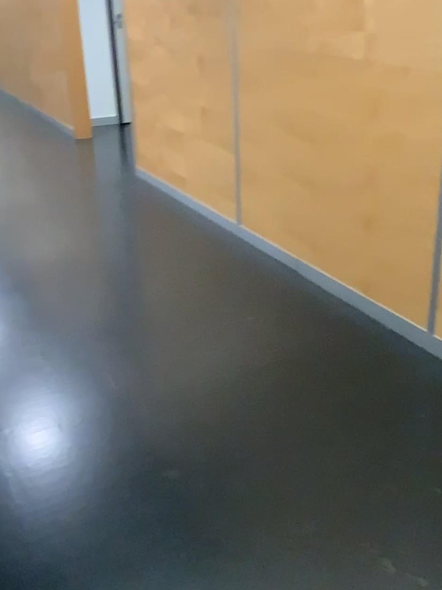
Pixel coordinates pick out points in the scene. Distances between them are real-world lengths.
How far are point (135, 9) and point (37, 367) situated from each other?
2.88 m

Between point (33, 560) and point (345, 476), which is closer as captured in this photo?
point (33, 560)

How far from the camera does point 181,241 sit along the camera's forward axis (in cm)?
427

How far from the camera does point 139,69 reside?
16.3 ft

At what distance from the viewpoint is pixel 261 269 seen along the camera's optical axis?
383cm

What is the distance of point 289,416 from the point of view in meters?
2.55

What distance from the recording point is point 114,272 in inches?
151

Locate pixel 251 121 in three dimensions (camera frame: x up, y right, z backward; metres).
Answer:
(0.89, 0.16, -3.81)

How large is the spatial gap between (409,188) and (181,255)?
1547 mm

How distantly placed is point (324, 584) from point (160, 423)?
0.89m

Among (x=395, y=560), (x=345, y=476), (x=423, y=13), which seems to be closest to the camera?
(x=395, y=560)

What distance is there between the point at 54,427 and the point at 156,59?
9.63 feet

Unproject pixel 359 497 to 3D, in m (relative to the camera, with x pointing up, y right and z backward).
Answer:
(-0.59, 0.40, -2.15)

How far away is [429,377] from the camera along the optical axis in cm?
275

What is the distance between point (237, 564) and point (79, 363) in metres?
1.27

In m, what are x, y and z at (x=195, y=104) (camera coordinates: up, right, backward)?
(1.12, -0.15, -4.35)

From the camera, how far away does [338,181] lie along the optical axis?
3.24 meters

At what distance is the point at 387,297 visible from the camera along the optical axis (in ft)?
10.2

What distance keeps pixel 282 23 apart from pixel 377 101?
740mm

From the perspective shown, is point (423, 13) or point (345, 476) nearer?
point (345, 476)

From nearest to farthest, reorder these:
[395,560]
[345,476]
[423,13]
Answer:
[395,560], [345,476], [423,13]

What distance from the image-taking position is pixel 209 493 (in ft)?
7.20
